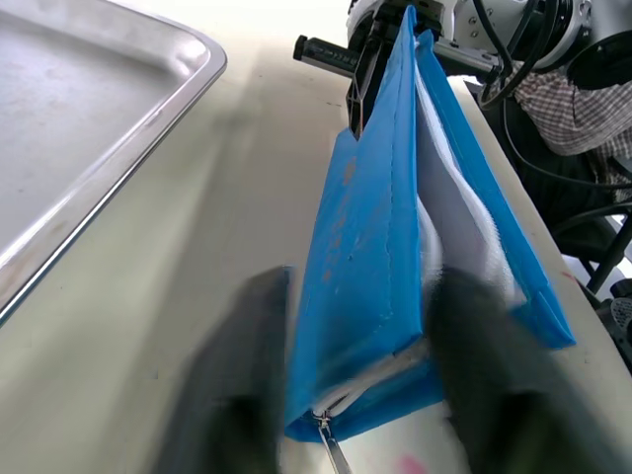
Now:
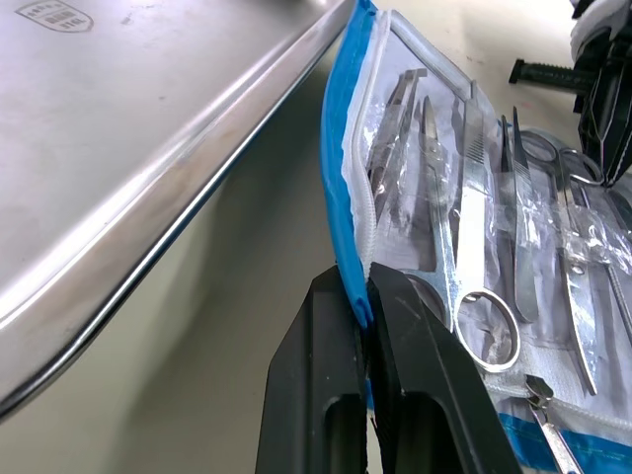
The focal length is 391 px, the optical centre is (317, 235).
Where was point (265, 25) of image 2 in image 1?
[129, 99]
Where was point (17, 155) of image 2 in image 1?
out of view
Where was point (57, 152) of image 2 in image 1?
out of view
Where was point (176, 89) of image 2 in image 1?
[38, 175]
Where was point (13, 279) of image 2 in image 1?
out of view
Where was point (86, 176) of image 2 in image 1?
out of view
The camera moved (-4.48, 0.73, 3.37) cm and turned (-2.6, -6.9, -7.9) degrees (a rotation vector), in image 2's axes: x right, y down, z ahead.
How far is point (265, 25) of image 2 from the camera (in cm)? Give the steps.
In image 1: (129, 99)
Lens distortion: small
Corrected for the turn = (129, 99) rotated by (2.6, 6.9, 7.9) degrees = (202, 65)
Disparity in x = 202 - 265 = -63 px
Pixels from centre = 202 - 317 = -115 px
Depth = (focal length * move right - pixels from centre * move ahead) / disparity = (391 * (-4.48) - (-115) * 3.37) / (-63) = (-1751.68 - (-387.55)) / (-63) = -1364.13 / (-63) = 21.7 cm
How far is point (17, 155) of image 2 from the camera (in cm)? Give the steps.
In image 1: out of view, so can't triangulate
Depth by eye ~ 11.7 cm
